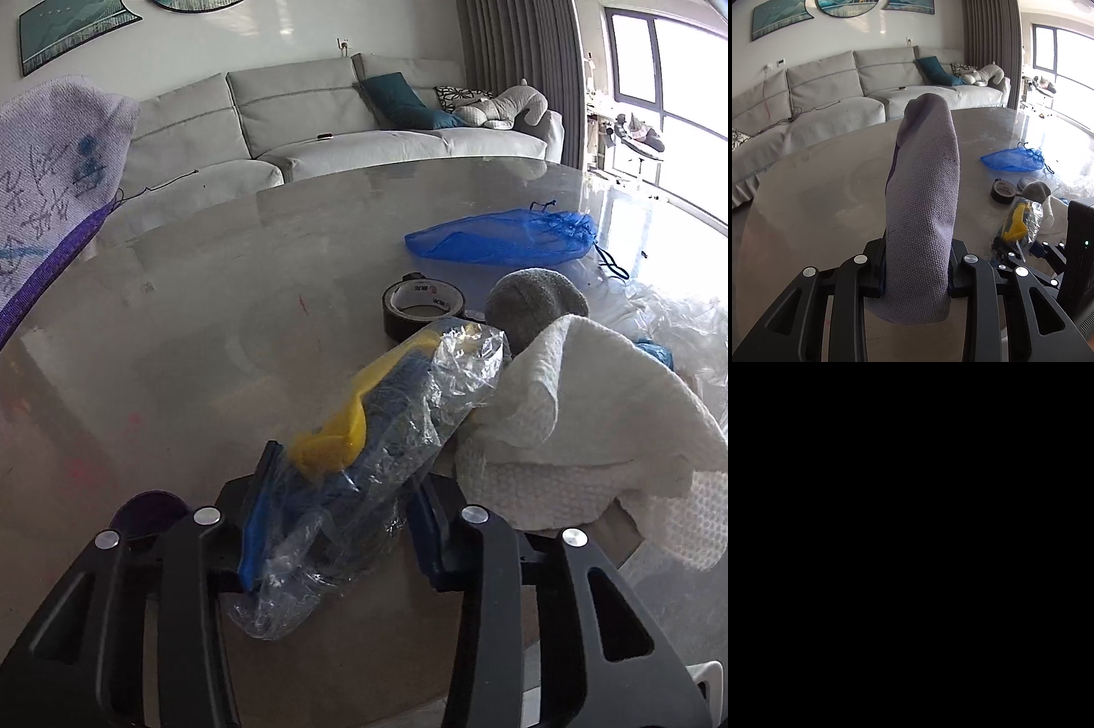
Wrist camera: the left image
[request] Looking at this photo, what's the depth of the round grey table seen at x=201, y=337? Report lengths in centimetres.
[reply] 21.5 cm
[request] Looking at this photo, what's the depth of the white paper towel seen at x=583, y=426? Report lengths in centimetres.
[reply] 11.7 cm
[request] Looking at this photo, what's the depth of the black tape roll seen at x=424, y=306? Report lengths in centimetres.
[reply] 19.6 cm
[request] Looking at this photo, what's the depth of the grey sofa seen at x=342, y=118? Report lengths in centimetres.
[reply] 144.8 cm
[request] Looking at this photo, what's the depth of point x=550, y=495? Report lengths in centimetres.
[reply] 11.6 cm
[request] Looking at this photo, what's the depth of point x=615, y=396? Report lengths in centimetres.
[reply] 11.1 cm
